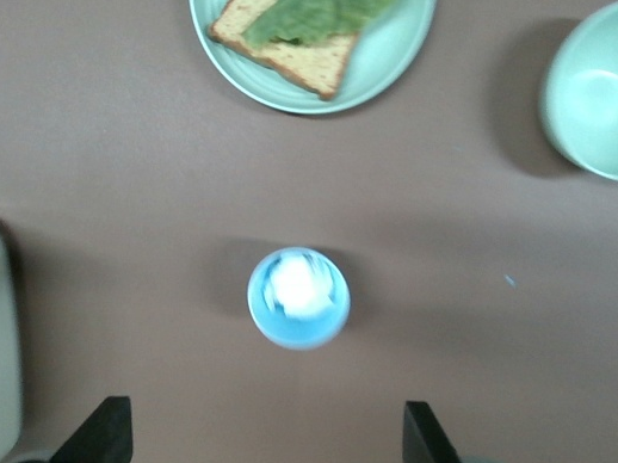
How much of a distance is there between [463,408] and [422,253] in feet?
0.53

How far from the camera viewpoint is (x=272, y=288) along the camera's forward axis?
0.40m

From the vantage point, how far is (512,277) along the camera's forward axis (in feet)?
1.42

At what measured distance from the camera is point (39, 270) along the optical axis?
0.43m

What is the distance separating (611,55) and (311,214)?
0.28 meters

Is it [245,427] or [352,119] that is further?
[245,427]

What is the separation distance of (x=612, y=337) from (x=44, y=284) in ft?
1.79

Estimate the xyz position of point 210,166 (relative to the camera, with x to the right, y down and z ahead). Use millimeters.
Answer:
(-89, -59, 420)

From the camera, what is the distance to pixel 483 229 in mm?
428

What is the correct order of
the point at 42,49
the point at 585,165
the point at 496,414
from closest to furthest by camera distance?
the point at 585,165
the point at 42,49
the point at 496,414

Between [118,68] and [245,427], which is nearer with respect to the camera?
[118,68]

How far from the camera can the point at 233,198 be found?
0.42 metres

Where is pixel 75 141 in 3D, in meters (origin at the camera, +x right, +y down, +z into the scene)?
(-0.212, -0.082, 0.417)

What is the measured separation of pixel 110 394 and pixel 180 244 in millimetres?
171

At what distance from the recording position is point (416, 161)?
1.379ft

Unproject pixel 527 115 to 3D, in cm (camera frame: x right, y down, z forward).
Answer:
(19.3, -10.2, 41.5)

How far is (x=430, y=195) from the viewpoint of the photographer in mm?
424

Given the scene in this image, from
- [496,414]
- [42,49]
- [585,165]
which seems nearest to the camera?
[585,165]

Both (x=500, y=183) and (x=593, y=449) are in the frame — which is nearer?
(x=500, y=183)

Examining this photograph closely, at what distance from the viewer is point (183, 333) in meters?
0.44

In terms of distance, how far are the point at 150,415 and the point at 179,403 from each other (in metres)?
0.03

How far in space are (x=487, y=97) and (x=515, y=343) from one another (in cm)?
23.0

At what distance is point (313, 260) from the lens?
0.40 m
